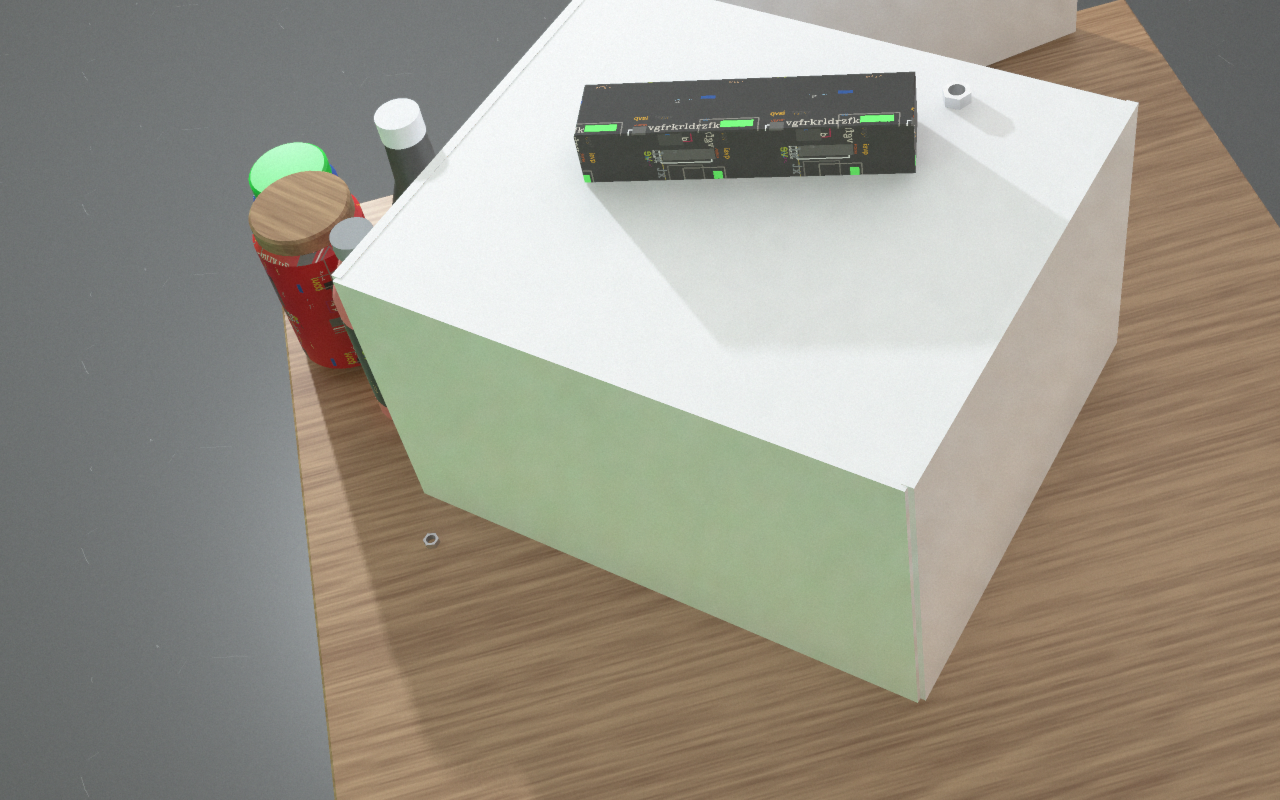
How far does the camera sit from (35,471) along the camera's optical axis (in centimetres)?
217.6

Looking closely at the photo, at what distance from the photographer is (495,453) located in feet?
3.544

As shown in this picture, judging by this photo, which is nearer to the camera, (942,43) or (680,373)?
(680,373)

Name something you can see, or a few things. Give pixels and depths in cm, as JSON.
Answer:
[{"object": "box", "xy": [748, 128], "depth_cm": 99.2}, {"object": "nut", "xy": [959, 91], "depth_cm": 103.7}]

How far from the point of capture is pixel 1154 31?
2.368m

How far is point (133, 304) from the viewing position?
2344 mm

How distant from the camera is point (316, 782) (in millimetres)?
1826

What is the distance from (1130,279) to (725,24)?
348 mm

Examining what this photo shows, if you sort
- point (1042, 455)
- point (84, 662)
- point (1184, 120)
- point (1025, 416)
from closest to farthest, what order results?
point (1025, 416), point (1042, 455), point (1184, 120), point (84, 662)

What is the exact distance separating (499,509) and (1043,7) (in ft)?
1.984

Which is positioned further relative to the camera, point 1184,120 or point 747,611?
point 1184,120

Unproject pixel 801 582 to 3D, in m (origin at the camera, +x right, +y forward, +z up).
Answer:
(0.094, 0.991, -0.107)

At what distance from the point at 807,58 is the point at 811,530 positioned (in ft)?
1.063

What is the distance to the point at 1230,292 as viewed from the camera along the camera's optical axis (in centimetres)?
118.9

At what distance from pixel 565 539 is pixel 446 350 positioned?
17.8cm

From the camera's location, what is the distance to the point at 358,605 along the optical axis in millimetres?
1137

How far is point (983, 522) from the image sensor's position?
1009 mm

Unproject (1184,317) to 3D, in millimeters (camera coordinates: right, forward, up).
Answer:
(380, 1181, 58)
